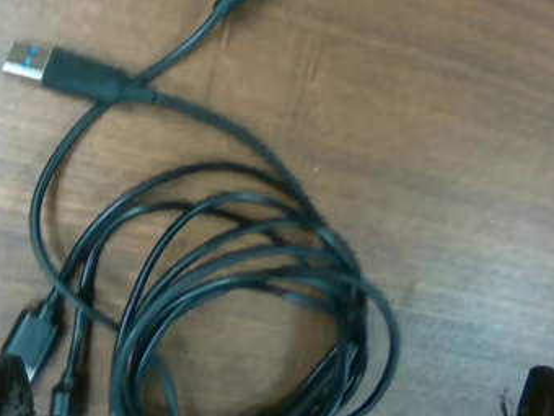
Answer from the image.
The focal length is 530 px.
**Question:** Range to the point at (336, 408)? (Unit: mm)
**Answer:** Approximately 213 mm.

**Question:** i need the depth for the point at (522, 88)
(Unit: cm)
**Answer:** Its depth is about 23.7 cm.

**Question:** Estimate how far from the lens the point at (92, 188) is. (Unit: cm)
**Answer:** It's 19.2 cm away.

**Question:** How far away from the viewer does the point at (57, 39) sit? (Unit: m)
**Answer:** 0.186 m.

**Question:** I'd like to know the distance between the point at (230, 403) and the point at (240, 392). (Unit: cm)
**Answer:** It's about 0.6 cm.

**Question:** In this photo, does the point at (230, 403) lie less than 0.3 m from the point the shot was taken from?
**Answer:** yes

